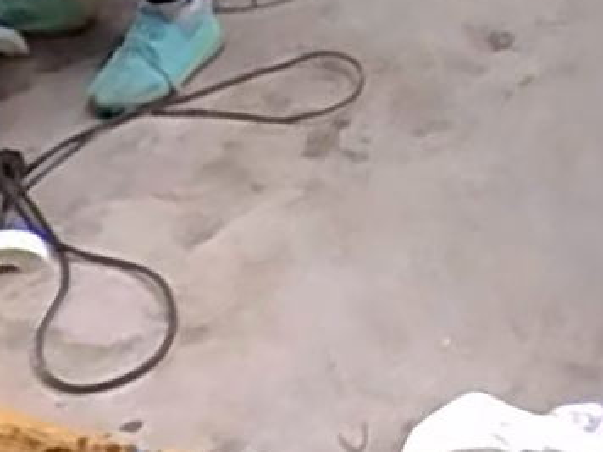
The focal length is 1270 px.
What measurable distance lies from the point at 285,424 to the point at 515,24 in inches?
35.68

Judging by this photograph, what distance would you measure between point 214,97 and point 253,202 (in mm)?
274

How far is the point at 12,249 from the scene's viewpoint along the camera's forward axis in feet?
5.031

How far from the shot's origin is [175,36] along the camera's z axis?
6.102 feet

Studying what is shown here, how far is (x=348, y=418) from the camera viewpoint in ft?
4.001

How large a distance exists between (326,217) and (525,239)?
0.250 metres

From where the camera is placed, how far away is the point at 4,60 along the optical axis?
2011mm

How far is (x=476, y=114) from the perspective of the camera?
1669 mm

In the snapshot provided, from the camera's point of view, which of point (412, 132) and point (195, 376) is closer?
point (195, 376)

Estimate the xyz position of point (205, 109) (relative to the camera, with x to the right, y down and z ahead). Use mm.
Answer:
(-129, -161, 1783)

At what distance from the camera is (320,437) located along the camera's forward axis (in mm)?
1200

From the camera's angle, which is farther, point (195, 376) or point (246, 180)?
point (246, 180)

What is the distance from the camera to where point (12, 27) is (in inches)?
84.31

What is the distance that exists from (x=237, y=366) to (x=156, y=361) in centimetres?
8.1

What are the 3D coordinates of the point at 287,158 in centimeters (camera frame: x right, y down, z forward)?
(-1.7, -8.7, 165.1)

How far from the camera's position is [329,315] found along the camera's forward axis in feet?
4.486

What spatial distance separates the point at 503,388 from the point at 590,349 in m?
0.094

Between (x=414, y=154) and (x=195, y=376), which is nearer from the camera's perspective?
(x=195, y=376)

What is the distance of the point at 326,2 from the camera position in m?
2.056

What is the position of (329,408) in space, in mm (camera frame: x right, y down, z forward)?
(28, 174, 1238)

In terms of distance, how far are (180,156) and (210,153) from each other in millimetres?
45
